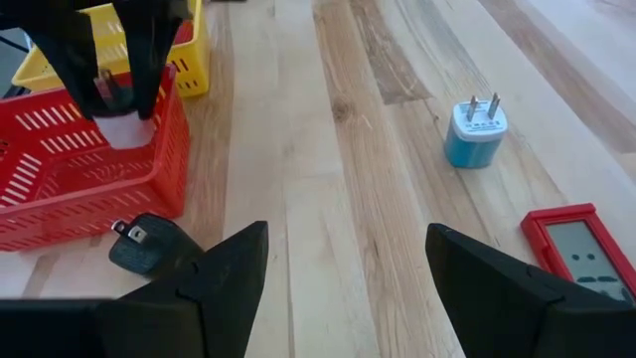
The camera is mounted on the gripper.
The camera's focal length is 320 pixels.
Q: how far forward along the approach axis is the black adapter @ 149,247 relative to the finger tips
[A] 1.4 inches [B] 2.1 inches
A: B
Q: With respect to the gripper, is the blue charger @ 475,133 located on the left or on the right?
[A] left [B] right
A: B
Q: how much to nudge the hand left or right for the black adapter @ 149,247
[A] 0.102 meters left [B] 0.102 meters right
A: A
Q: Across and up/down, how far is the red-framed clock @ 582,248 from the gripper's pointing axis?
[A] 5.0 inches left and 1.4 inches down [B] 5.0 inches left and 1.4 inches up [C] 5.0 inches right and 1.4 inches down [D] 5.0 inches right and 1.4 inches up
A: C
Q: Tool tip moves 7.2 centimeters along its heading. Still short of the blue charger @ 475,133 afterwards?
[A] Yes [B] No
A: A
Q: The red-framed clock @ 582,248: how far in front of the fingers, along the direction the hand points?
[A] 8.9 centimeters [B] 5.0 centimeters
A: B
